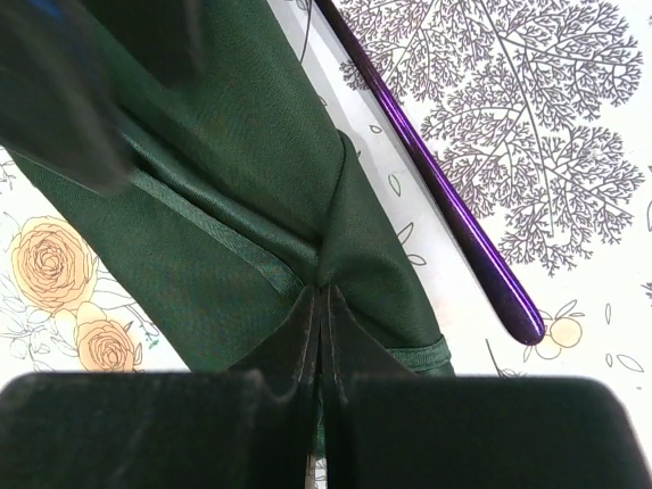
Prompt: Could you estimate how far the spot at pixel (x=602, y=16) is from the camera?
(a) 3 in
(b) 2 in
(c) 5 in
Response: (c)

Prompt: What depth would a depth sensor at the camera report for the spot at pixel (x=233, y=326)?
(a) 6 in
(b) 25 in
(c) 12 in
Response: (a)

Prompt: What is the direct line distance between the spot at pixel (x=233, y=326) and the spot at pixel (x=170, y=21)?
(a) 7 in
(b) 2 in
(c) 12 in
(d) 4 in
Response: (d)

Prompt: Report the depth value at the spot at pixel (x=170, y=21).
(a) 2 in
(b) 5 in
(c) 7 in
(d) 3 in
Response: (b)

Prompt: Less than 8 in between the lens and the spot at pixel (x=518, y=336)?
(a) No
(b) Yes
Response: (b)

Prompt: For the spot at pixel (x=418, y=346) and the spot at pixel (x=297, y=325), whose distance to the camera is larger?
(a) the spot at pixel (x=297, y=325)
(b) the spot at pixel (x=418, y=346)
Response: (b)

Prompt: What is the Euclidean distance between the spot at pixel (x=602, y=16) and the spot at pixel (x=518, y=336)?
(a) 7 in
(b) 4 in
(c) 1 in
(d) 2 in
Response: (b)

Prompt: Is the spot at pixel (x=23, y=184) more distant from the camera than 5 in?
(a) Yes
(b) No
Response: (a)

